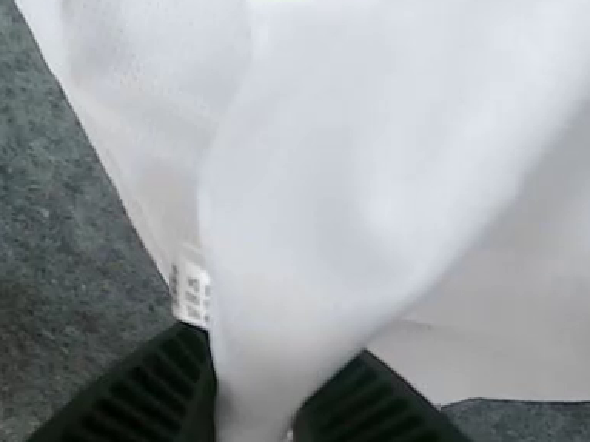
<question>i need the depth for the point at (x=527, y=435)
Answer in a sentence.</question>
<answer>Looking through the camera, the point at (x=527, y=435) is about 148 millimeters away.</answer>
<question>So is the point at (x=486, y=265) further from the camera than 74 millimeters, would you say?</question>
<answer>yes</answer>
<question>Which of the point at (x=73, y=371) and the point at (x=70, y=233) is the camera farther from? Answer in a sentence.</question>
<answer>In this photo, of the point at (x=73, y=371) and the point at (x=70, y=233), the more distant one is the point at (x=73, y=371).</answer>
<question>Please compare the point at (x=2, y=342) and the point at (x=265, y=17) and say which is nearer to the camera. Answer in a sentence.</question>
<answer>The nearer to the camera, of the point at (x=2, y=342) and the point at (x=265, y=17), is the point at (x=265, y=17).</answer>
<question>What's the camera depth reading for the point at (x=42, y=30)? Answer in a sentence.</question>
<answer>The camera sees the point at (x=42, y=30) at a depth of 129 millimeters.</answer>
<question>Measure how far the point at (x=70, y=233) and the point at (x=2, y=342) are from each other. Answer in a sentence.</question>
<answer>The 3D distance between the point at (x=70, y=233) and the point at (x=2, y=342) comes to 44 millimeters.</answer>
